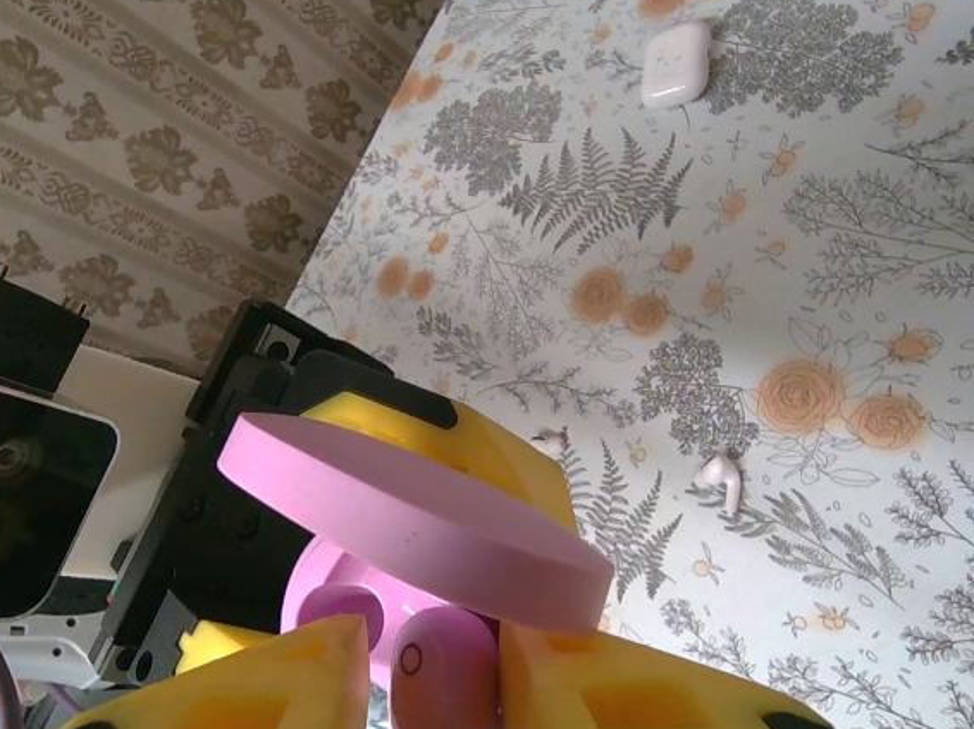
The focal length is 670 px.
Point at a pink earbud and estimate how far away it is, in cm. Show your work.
Pixel: (444, 690)
Opposite edges: (390, 690), (498, 685)
Size in the image = sqrt((498 - 390)^2 + (690 - 685)^2) = 108 px
True size: about 1.5 cm
Distance from the camera = focal length * true size / size in the image = 670 * 1.5 / 108 = 9.3 cm
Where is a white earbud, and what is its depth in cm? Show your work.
Pixel: (720, 473)
Opposite edges: (706, 465), (739, 496)
Size in the image = sqrt((739 - 706)^2 + (496 - 465)^2) = 45 px
True size: about 2.3 cm
Distance from the camera = focal length * true size / size in the image = 670 * 2.3 / 45 = 34.2 cm
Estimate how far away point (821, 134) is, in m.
0.382
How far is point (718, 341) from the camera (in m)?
0.388
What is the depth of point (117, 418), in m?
0.152
